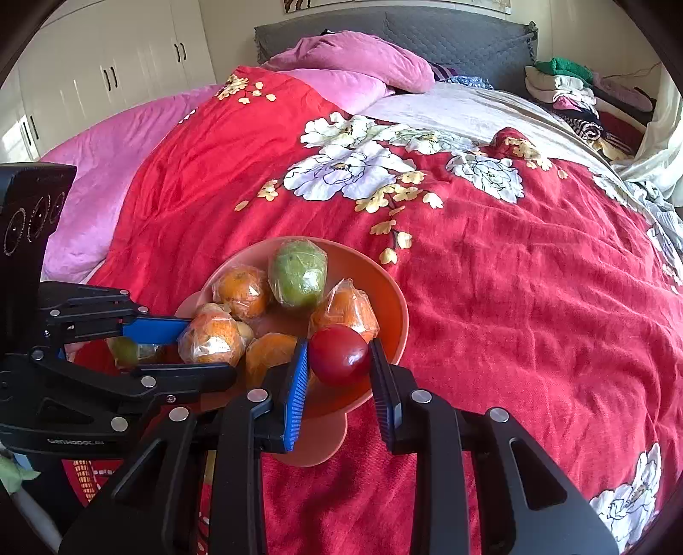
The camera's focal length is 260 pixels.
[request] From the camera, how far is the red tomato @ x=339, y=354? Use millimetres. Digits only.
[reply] 107
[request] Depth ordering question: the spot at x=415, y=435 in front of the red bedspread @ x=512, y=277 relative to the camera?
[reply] Yes.
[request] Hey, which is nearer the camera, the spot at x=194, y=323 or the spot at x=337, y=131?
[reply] spot at x=194, y=323
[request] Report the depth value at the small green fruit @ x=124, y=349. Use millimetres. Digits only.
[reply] 142
